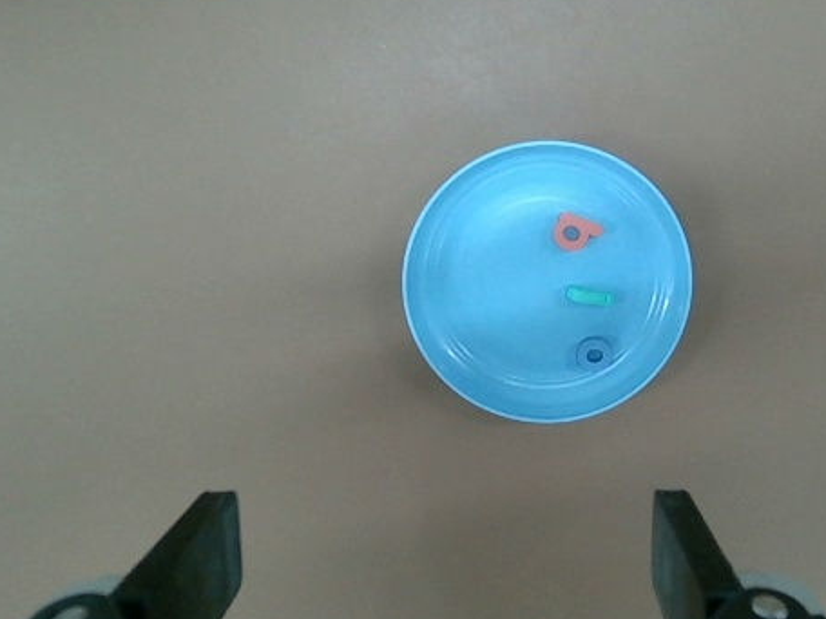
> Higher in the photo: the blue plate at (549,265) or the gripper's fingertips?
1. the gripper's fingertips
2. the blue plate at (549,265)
2
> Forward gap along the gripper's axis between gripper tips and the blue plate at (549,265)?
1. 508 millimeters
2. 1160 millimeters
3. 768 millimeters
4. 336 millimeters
4
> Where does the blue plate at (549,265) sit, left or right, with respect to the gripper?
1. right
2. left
1
